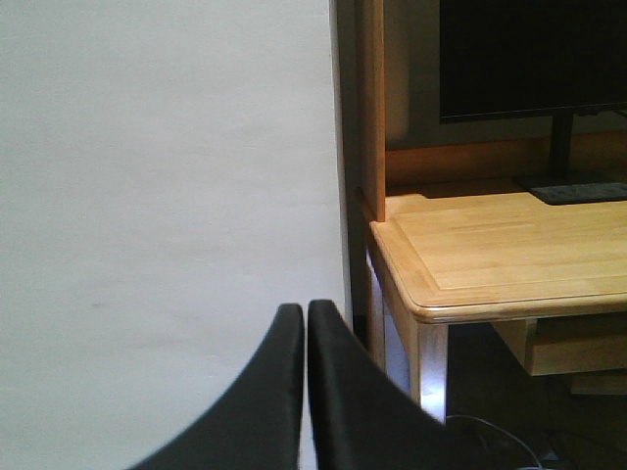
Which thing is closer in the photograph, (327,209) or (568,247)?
(568,247)

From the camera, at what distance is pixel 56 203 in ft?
2.707

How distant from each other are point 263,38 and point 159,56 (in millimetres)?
162

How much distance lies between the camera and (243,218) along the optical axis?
84.5 centimetres

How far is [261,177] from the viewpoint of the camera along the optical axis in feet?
2.695

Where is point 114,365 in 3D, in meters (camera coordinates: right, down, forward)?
(-0.361, 0.291, 0.935)

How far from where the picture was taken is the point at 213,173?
81.7cm

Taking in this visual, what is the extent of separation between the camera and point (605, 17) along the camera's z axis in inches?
32.30

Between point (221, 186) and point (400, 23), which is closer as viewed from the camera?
point (221, 186)

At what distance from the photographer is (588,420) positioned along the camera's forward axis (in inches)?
53.33

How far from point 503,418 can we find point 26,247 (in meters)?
1.277

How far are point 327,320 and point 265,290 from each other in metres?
0.799

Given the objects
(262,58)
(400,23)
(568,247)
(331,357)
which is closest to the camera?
(331,357)

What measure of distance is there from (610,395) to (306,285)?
1.071 metres

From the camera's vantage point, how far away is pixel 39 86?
0.761 m

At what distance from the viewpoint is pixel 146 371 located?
3.091 ft

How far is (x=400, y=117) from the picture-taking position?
1.058m

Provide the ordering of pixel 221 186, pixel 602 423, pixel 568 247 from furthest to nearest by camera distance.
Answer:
pixel 602 423, pixel 221 186, pixel 568 247

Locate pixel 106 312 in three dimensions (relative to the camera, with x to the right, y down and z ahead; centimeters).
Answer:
(-36.1, 18.2, 89.7)

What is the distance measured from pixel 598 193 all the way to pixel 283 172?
577mm

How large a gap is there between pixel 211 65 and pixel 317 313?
712mm

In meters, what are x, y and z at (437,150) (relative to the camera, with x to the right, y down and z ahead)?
(0.284, -0.135, 1.037)
